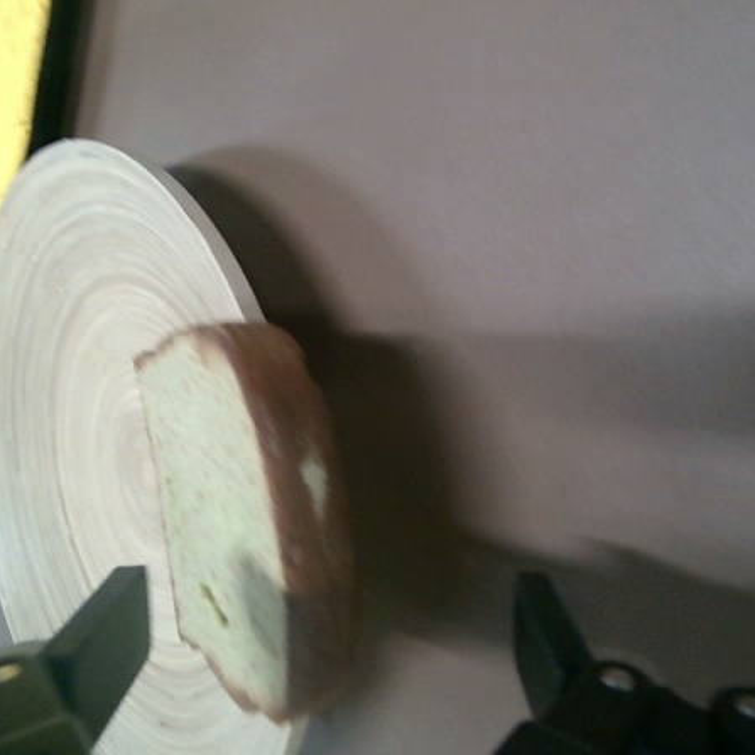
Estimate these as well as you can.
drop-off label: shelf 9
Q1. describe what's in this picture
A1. A piece of bread with a brown crust sits at the edge of a pale round plate on a plain surface, with dark gripper fingers at the bottom of the view.

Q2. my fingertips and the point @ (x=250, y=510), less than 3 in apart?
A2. Yes.

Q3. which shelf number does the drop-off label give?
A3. The label gives shelf 9.

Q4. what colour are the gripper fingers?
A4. black or very dark

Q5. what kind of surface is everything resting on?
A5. It's a plain, smooth greyish-mauve surface with shadows across it.

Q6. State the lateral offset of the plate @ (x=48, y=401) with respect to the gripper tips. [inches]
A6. 7 in left.

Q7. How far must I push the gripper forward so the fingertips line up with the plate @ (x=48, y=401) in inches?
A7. 8 in.

